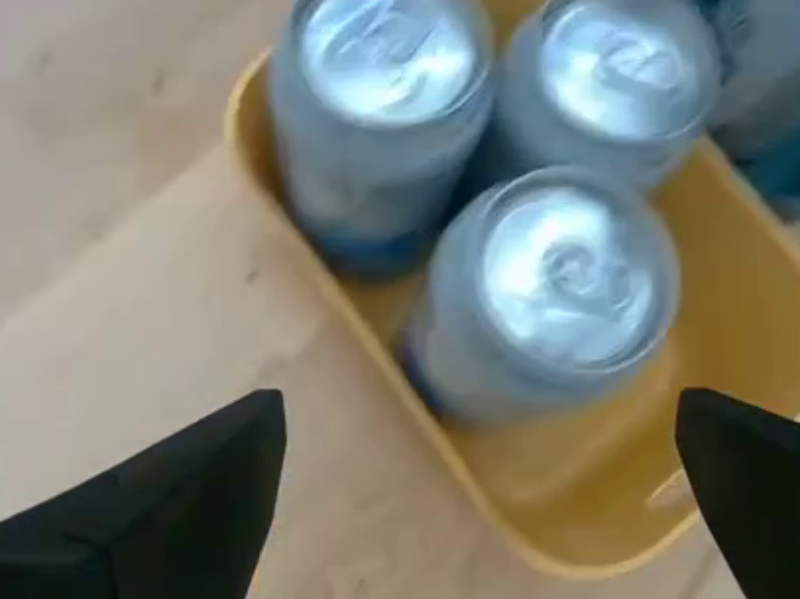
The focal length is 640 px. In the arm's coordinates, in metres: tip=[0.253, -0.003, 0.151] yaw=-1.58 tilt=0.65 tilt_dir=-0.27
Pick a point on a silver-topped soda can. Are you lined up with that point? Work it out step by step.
Silver-topped soda can: at (541, 317)
Going straight down, the gripper lands at: (374, 462)
Error right in the image ≈ 0.026 m
Error up in the image ≈ 0.029 m
Image right, in the arm's axes = (cos(yaw), sin(yaw)) = (cos(-1.58), sin(-1.58)) = (-0.009, -1.000)
Image up, in the arm's axes = (-sin(yaw), cos(yaw)) = (1.000, -0.009)
Move = error right × image right + error up × image up = 0.026 × (-0.009, -1.000) + 0.029 × (1.000, -0.009) = (0.029, -0.026) m
Target = tip + move = (0.253, -0.003) + (0.029, -0.026) = (0.282, -0.029) m
Length of the move = √(0.029² + (-0.026)²) = 0.039 m
Lined up (within 0.02 m)? 0.039 ≥ 0.02, so no
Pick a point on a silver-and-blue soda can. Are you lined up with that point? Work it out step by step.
Silver-and-blue soda can: at (606, 71)
Going straight down, the gripper lands at: (374, 462)
Error right in the image ≈ 0.048 m
Error up in the image ≈ 0.101 m
Image right, in the arm's axes = (cos(yaw), sin(yaw)) = (cos(-1.58), sin(-1.58)) = (-0.009, -1.000)
Image up, in the arm's axes = (-sin(yaw), cos(yaw)) = (1.000, -0.009)
Move = error right × image right + error up × image up = 0.048 × (-0.009, -1.000) + 0.101 × (1.000, -0.009) = (0.101, -0.049) m
Target = tip + move = (0.253, -0.003) + (0.101, -0.049) = (0.354, -0.052) m
Length of the move = √(0.101² + (-0.049)²) = 0.112 m
Lined up (within 0.02 m)? 0.112 ≥ 0.02, so no
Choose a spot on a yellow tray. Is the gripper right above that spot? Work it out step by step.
Yellow tray: at (571, 480)
Going straight down, the gripper lands at: (374, 462)
Error right in the image ≈ 0.082 m
Error up in the image ≈ -0.007 m
Image right, in the arm's axes = (cos(yaw), sin(yaw)) = (cos(-1.58), sin(-1.58)) = (-0.009, -1.000)
Image up, in the arm's axes = (-sin(yaw), cos(yaw)) = (1.000, -0.009)
Move = error right × image right + error up × image up = 0.082 × (-0.009, -1.000) + (-0.007) × (1.000, -0.009) = (-0.008, -0.082) m
Target = tip + move = (0.253, -0.003) + (-0.008, -0.082) = (0.245, -0.085) m
Length of the move = √((-0.008)² + (-0.082)²) = 0.082 m
Lined up (within 0.02 m)? 0.082 ≥ 0.02, so no
